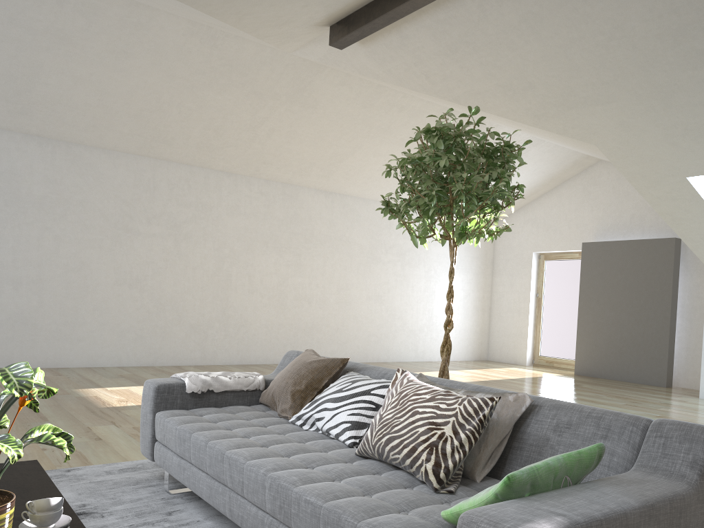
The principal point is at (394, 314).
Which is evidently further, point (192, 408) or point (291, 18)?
point (291, 18)

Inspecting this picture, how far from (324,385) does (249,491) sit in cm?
91

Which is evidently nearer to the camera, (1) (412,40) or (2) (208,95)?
(1) (412,40)

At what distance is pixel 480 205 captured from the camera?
10.0 feet

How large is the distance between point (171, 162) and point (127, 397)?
3824mm

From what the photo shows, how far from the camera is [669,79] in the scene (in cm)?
510

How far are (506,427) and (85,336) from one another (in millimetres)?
6995

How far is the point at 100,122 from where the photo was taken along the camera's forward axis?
7.22 metres

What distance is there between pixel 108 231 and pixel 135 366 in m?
1.78

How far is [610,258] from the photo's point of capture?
9.91 m

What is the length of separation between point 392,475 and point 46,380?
224 inches

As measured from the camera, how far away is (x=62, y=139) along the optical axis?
739 cm

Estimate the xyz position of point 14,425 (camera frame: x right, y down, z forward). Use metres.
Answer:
(-2.67, 0.78, 4.29)

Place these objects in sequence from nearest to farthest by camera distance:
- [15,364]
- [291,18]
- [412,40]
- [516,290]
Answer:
[15,364]
[291,18]
[412,40]
[516,290]

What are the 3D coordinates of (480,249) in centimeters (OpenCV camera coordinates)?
(170, -129, 1205)

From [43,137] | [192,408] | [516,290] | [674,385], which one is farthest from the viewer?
[516,290]

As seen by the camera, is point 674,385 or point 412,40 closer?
point 412,40

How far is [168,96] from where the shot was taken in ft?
23.0

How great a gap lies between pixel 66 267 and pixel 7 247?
65cm

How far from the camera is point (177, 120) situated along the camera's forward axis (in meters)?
7.44

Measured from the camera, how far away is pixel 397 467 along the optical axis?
7.25 feet

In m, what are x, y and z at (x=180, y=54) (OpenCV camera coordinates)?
(-2.25, -2.73, 6.41)

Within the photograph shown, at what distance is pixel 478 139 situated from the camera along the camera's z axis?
10.4ft
